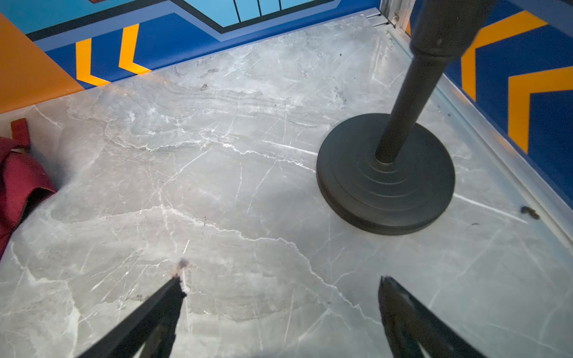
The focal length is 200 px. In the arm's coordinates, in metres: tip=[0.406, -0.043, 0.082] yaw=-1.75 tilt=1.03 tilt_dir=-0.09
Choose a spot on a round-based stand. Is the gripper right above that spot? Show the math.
Round-based stand: at (391, 199)
Going straight down, the gripper lands at: (295, 296)
Error right in the image ≈ 0.081 m
Error up in the image ≈ 0.063 m
Image right, in the arm's axes = (cos(yaw), sin(yaw)) = (cos(-1.75), sin(-1.75)) = (-0.178, -0.984)
Image up, in the arm's axes = (-sin(yaw), cos(yaw)) = (0.984, -0.178)
Move = error right × image right + error up × image up = 0.081 × (-0.178, -0.984) + 0.063 × (0.984, -0.178) = (0.048, -0.091) m
New position = tip + move = (0.406, -0.043) + (0.048, -0.091) = (0.454, -0.134) m
Length of the move = √(0.048² + (-0.091)²) = 0.103 m
Lined up (within 0.02 m)? 0.103 ≥ 0.02, so no
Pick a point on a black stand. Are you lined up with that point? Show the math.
Black stand: at (386, 179)
Going straight down, the gripper lands at: (295, 296)
Error right in the image ≈ 0.081 m
Error up in the image ≈ 0.079 m
Image right, in the arm's axes = (cos(yaw), sin(yaw)) = (cos(-1.75), sin(-1.75)) = (-0.178, -0.984)
Image up, in the arm's axes = (-sin(yaw), cos(yaw)) = (0.984, -0.178)
Move = error right × image right + error up × image up = 0.081 × (-0.178, -0.984) + 0.079 × (0.984, -0.178) = (0.063, -0.094) m
New position = tip + move = (0.406, -0.043) + (0.063, -0.094) = (0.469, -0.137) m
Length of the move = √(0.063² + (-0.094)²) = 0.113 m
Lined up (within 0.02 m)? 0.113 ≥ 0.02, so no
